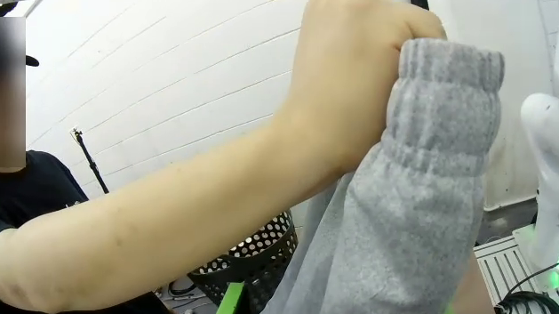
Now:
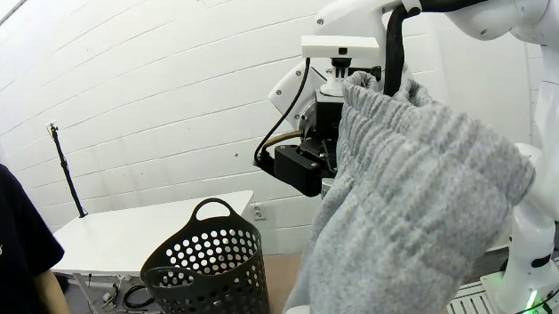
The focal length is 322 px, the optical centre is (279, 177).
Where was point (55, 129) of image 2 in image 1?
[79, 133]
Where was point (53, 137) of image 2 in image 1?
[78, 141]
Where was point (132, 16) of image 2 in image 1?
[138, 11]
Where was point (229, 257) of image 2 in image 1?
[264, 235]
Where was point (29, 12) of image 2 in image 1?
[34, 25]
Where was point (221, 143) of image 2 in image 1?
[246, 121]
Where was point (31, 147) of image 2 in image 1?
[59, 153]
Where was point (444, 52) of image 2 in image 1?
[455, 4]
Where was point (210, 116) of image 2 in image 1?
[231, 97]
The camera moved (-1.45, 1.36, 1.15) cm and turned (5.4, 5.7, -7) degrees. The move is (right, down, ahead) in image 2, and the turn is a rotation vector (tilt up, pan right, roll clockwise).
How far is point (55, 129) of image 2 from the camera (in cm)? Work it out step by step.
Match in image 1: (79, 133)
Lens distortion: too large to triangulate
Depth ≈ 150.9 cm
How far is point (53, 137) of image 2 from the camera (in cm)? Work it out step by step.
Match in image 1: (78, 141)
Lens distortion: too large to triangulate
Depth ≈ 150.4 cm
